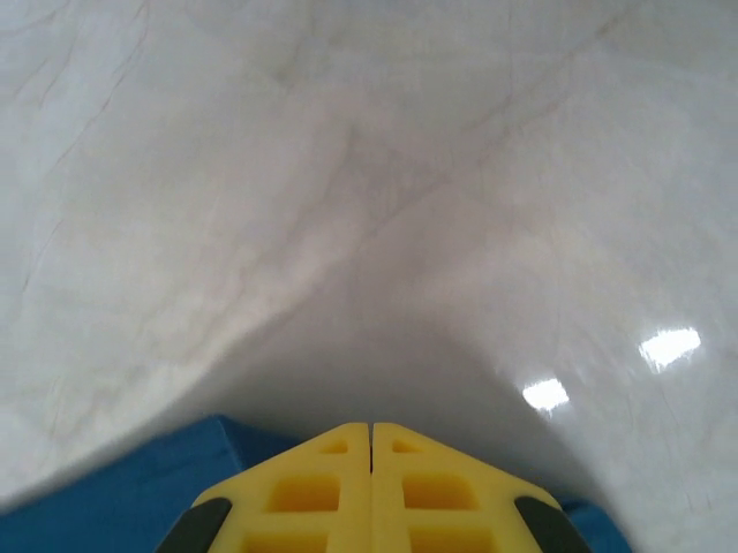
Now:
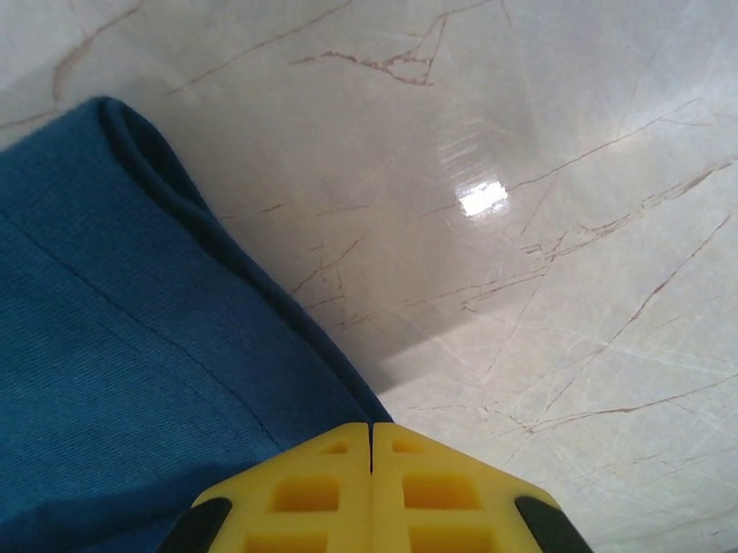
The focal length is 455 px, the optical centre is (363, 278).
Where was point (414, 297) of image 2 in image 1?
out of view
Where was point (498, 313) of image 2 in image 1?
out of view
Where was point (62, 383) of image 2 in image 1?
out of view
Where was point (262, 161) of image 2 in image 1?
out of view
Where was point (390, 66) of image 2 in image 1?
out of view
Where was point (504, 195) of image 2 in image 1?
out of view
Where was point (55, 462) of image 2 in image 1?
out of view
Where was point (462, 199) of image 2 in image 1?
out of view
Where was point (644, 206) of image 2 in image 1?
out of view
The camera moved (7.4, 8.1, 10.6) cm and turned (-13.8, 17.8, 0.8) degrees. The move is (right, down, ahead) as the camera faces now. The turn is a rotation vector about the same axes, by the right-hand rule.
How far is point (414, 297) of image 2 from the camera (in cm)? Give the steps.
Match in image 1: out of view, so can't triangulate
Depth by eye: about 9.6 cm
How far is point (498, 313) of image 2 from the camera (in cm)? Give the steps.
Match in image 1: out of view, so can't triangulate
Depth by eye: about 10.2 cm
